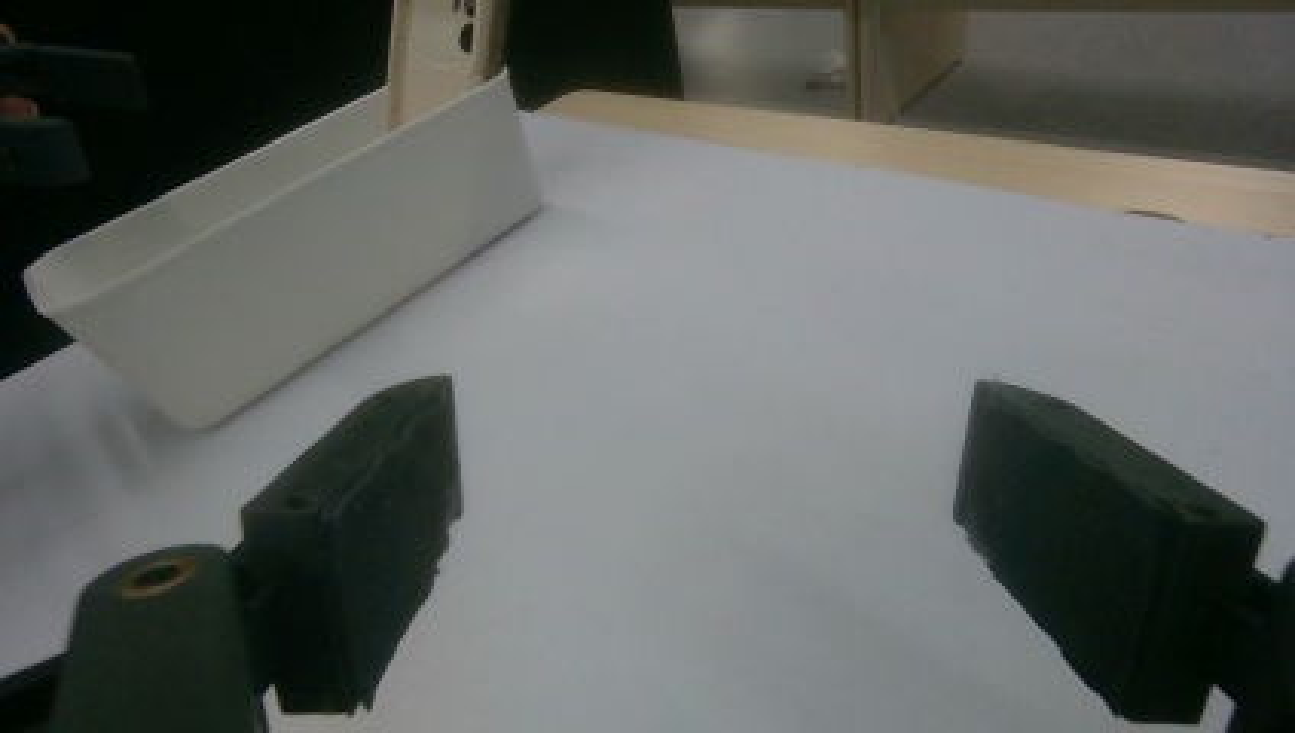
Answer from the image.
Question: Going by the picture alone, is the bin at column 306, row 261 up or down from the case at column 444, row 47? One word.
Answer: down

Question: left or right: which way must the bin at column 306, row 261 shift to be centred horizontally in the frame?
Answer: right

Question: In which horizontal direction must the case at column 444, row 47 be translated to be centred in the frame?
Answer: right

